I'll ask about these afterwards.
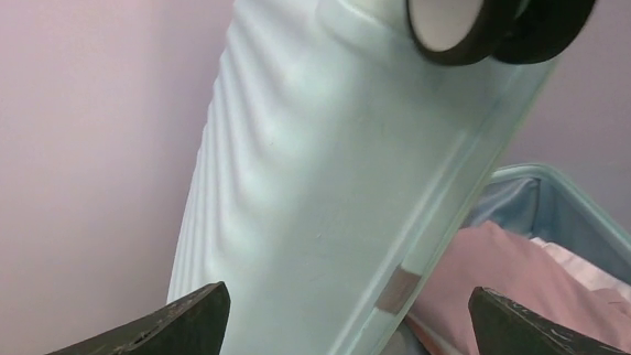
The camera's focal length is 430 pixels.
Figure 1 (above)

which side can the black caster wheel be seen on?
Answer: right
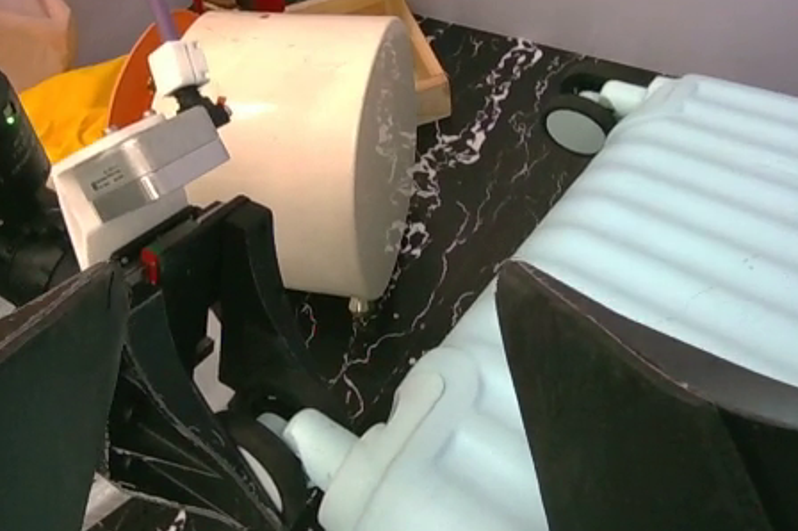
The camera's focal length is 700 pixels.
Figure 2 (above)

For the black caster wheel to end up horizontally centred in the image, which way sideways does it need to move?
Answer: right
